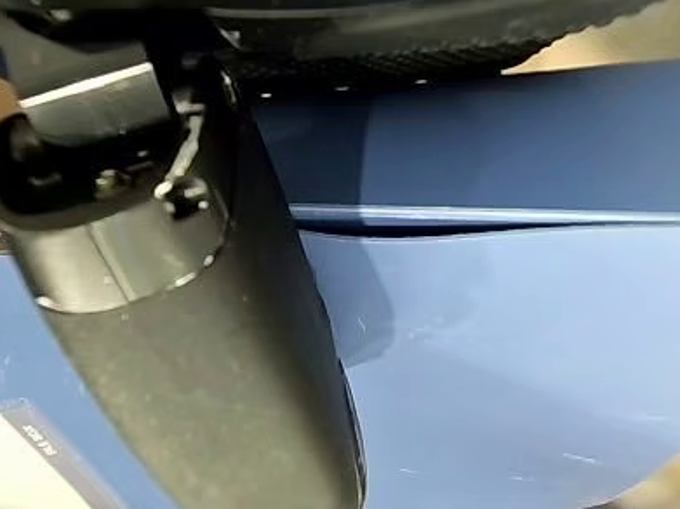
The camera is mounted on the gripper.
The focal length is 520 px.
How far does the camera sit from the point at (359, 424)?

~12.3 cm

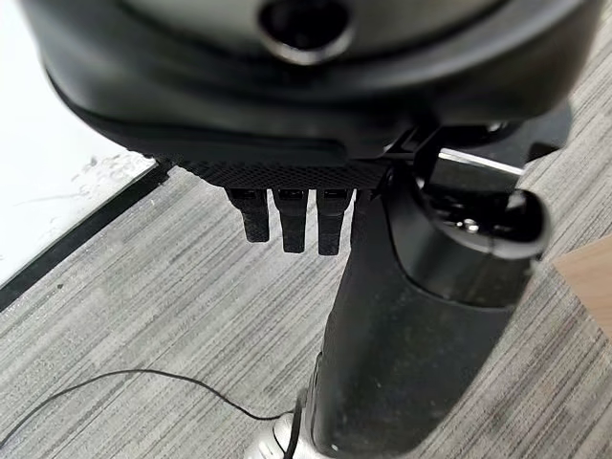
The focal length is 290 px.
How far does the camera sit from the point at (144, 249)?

~67.0 cm

